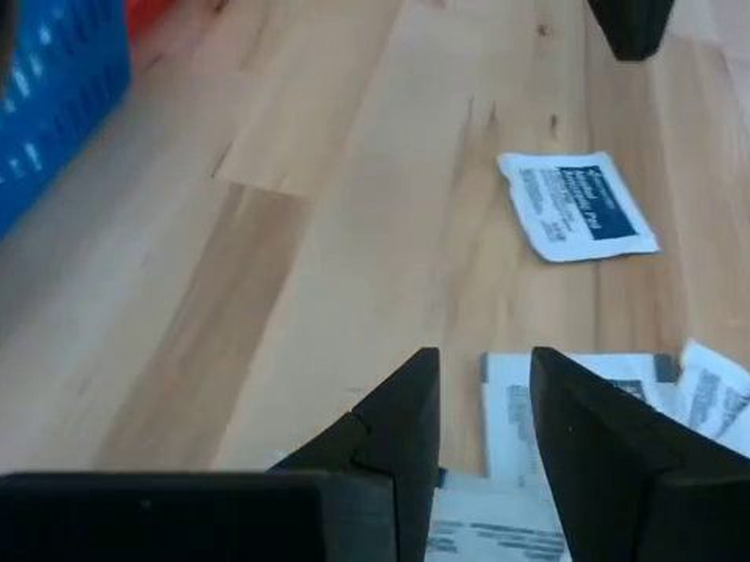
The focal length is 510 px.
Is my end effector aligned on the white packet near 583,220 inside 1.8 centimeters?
No
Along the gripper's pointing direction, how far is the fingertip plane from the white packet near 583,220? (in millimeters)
Approximately 90 millimeters.
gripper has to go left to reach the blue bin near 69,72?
Yes
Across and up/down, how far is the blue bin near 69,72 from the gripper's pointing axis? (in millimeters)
Move 126 millimeters left and 65 millimeters up.
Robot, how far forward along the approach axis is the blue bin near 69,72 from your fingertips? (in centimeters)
Close to 7.2 centimeters.
